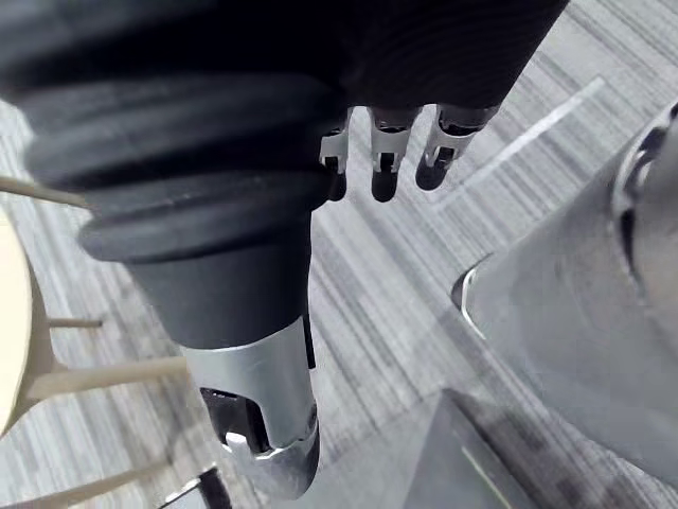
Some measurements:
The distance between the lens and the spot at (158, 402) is 76 cm.
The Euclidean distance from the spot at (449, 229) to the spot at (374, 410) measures 34 cm.
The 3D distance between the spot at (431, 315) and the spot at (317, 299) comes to 22 cm.
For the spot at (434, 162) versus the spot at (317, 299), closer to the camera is the spot at (434, 162).
